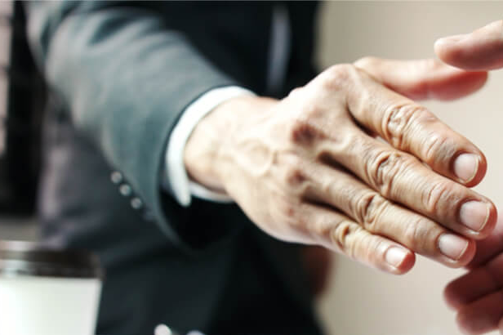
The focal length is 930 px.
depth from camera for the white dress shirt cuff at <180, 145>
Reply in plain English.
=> Looking through the camera, the white dress shirt cuff at <180, 145> is about 66.6 cm away.
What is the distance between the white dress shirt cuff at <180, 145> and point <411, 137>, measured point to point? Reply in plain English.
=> The white dress shirt cuff at <180, 145> and point <411, 137> are 23.9 cm apart.
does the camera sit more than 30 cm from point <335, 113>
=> Yes
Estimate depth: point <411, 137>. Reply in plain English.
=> The depth of point <411, 137> is 49.0 cm.
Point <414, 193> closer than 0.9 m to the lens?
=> Yes
